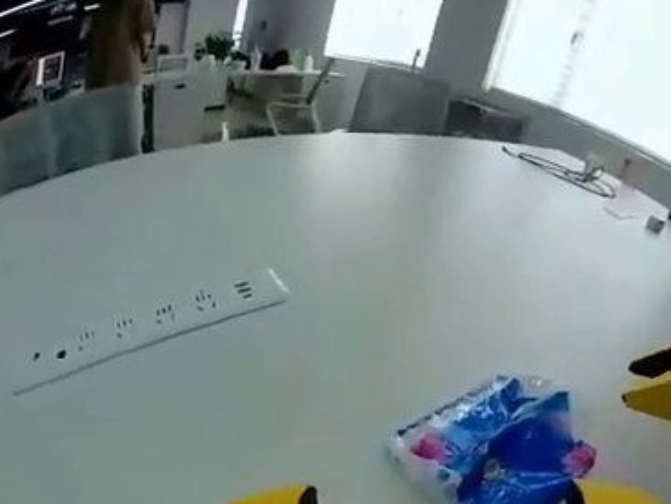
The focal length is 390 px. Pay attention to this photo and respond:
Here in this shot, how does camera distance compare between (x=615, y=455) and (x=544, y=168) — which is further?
(x=544, y=168)

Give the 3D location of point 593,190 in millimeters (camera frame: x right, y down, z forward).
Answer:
(798, -233, 1013)

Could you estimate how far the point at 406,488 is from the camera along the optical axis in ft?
0.682

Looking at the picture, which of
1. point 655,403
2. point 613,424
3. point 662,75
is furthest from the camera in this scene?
point 662,75

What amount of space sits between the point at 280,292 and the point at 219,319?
7.1cm

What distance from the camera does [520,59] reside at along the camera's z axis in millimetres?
2133

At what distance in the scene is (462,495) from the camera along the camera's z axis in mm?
187

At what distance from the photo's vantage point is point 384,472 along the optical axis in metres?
0.218

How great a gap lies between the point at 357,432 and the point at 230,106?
5725mm

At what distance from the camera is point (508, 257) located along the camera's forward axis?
0.500 metres

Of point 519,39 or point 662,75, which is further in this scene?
point 519,39

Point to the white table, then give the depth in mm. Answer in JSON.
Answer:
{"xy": [395, 233], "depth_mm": 520}

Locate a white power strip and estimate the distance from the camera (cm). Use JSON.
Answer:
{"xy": [150, 328], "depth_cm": 32.2}

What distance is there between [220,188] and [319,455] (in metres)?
0.484

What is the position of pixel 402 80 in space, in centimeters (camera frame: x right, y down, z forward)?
(30.9, -94.8, 194.4)

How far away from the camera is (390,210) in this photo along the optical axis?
58.6 centimetres

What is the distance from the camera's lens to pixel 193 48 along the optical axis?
475.4cm

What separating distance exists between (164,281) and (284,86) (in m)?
3.362

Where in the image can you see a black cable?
[566, 170]

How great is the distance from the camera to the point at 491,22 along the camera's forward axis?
87.12 inches
